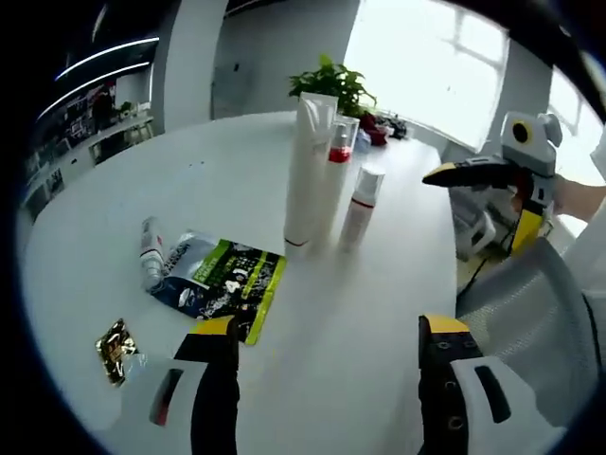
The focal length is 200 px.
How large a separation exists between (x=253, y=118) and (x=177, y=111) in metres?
1.739

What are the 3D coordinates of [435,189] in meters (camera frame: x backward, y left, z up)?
(-0.571, -0.365, 0.144)

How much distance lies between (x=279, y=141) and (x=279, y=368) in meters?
0.650

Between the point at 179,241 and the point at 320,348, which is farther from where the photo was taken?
the point at 179,241

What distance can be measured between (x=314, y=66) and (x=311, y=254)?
2443mm

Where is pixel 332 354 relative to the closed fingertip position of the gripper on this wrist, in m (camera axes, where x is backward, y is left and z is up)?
(-0.042, -0.012, -0.065)

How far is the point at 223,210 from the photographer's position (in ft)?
0.968

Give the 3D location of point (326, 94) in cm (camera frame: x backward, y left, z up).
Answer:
(-67.0, -1.2, 56.1)

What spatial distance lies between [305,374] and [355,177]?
44.1cm

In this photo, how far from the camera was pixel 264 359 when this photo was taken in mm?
150

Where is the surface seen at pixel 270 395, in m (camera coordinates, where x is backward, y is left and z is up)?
(-0.125, 0.045, -0.138)

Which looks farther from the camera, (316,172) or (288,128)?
(288,128)

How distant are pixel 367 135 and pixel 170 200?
708mm

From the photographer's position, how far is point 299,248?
23.3 cm

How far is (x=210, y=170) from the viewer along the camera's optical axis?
39.5 centimetres

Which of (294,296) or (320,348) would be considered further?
(294,296)

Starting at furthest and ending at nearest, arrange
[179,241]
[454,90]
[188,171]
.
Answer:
[454,90], [188,171], [179,241]

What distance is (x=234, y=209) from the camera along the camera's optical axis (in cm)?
30.2

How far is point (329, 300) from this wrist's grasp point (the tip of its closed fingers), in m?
0.094

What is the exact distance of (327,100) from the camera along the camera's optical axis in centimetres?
14.4

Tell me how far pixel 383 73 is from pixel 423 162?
4.860ft

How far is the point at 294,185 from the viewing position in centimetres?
17.6

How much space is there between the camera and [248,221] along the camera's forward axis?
0.287m

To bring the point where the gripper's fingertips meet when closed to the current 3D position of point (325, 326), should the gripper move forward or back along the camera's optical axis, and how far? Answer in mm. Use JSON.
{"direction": "forward", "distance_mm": 64}

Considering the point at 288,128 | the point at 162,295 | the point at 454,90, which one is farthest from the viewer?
the point at 454,90

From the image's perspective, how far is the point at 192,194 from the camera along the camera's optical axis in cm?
31.5

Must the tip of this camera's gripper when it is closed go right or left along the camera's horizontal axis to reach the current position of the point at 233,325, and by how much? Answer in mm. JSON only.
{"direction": "left", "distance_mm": 49}
